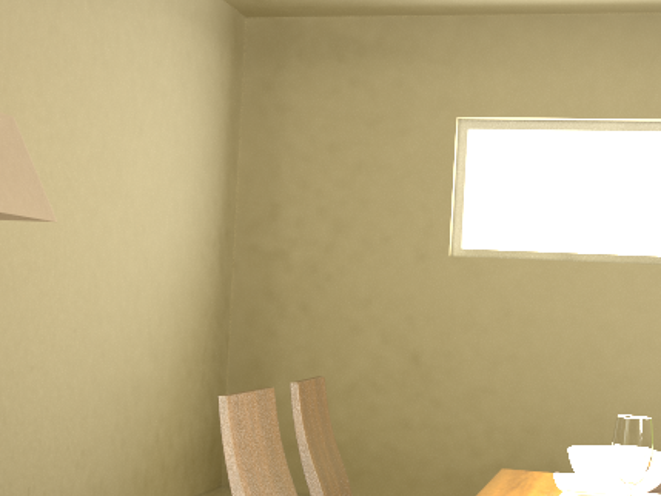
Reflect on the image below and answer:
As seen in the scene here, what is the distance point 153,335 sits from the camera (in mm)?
7290

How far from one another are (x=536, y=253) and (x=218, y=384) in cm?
211

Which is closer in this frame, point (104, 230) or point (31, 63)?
point (31, 63)

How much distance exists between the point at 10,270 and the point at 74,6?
1.31 meters

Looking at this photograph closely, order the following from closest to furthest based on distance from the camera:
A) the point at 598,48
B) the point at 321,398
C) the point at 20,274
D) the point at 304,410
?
the point at 304,410 < the point at 321,398 < the point at 20,274 < the point at 598,48

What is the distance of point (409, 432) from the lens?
839 cm

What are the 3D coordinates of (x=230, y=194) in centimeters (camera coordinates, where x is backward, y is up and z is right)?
(-857, 33, -63)

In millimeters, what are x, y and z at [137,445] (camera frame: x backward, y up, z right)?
(-7122, -1046, -1016)

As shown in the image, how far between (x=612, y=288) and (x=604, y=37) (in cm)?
148

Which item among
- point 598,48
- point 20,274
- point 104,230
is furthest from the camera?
point 598,48

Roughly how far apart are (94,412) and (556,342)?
302cm

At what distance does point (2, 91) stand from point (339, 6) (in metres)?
3.31

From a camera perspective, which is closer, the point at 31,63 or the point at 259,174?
the point at 31,63

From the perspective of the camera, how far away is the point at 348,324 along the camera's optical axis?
335 inches

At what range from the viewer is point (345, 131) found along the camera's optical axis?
28.1ft

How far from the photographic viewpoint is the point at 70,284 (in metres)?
6.18

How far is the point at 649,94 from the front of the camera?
8.19 meters

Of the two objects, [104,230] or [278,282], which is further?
[278,282]

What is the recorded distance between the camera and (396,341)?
8.43 metres

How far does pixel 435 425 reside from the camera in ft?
27.4

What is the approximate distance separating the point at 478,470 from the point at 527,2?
2.77 metres

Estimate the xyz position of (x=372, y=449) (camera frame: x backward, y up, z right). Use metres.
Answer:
(-8.44, -1.24, 0.25)

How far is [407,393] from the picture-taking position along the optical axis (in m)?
8.40
